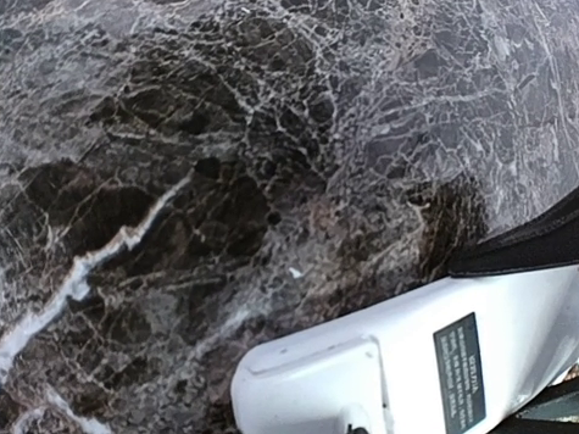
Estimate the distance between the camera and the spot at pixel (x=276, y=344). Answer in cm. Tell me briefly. Depth: 9.5 centimeters.
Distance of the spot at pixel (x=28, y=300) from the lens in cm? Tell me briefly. Maybe 8.1 centimeters.
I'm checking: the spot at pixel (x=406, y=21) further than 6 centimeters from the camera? Yep.
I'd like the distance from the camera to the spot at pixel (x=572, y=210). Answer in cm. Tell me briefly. Close to 11.2 centimeters.
